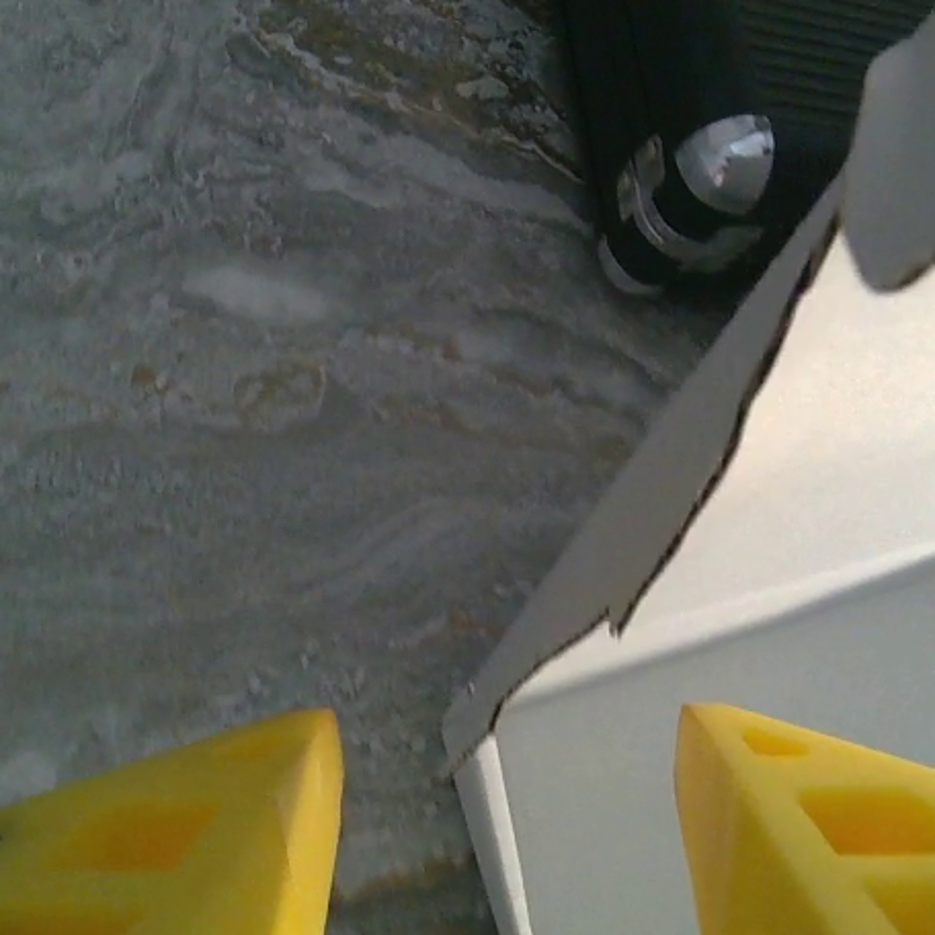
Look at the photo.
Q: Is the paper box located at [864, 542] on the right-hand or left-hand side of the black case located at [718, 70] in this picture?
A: Right
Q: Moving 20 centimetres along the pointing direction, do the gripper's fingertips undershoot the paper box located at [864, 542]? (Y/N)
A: N
